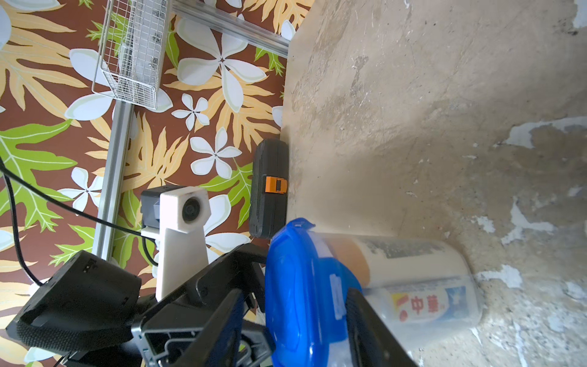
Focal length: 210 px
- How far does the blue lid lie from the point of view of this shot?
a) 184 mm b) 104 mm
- b
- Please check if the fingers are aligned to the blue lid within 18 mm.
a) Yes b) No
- a
